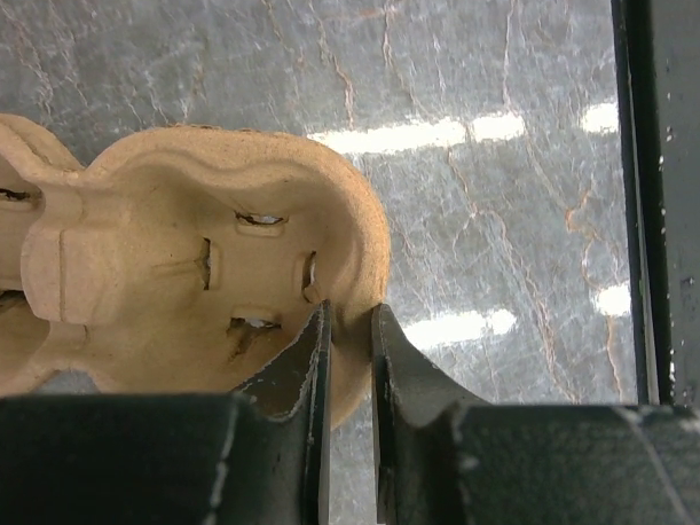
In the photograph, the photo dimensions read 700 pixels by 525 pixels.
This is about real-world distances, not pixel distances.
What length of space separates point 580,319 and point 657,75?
158mm

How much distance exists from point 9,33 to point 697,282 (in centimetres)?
41.2

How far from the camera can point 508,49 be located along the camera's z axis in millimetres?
254

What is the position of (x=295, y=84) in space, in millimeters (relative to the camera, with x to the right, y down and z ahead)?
(-29, -95, 238)

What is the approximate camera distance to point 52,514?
0.03m

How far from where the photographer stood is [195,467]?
0.03m

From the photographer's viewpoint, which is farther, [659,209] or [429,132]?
[659,209]

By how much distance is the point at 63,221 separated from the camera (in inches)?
5.96

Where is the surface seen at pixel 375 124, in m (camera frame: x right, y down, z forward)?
(0.014, -0.076, 0.246)

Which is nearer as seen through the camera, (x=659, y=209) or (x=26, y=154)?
(x=26, y=154)

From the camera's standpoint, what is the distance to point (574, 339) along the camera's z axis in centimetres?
27.3

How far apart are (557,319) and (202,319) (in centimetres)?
20.6

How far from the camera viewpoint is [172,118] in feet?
0.76

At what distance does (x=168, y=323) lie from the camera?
17.7cm

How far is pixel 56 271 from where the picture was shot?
15.0 cm

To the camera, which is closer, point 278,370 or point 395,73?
point 278,370

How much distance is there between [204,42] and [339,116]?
0.08 m

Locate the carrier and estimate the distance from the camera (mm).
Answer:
[193, 281], 184 mm
